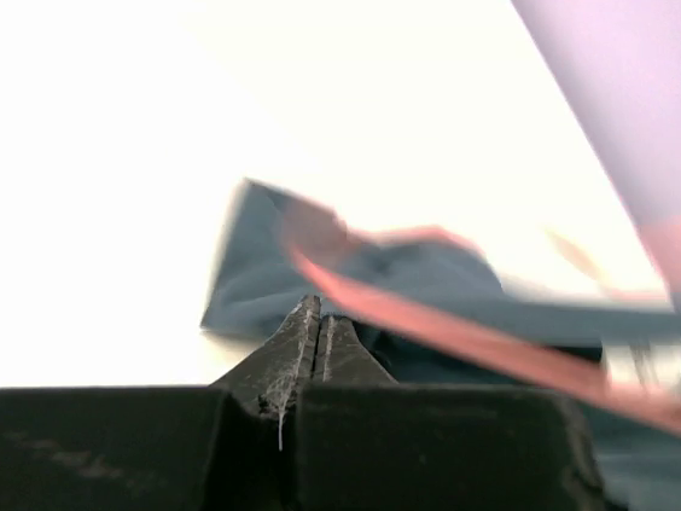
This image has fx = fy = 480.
Camera-to-spot at pixel <366, 24> range?
A) 93.8 cm B) 56.2 cm C) 156.5 cm D) 261.2 cm
=> B) 56.2 cm
Find the distance between the spot at pixel <38, 253> and the camera.
A) 30.9 cm B) 68.2 cm C) 45.9 cm
=> A) 30.9 cm
I'd like to know the distance between the spot at pixel <623, 284> and the spot at pixel <366, 24>.
A) 45.0 cm B) 90.2 cm C) 22.5 cm
=> A) 45.0 cm
What is the distance between the camera and the spot at pixel <623, 284>?
A) 90.6 cm B) 139.1 cm C) 59.0 cm
=> C) 59.0 cm
At what distance from the camera does the spot at pixel <1, 313> appear?
A) 60.6 cm B) 28.7 cm C) 13.6 cm
=> B) 28.7 cm
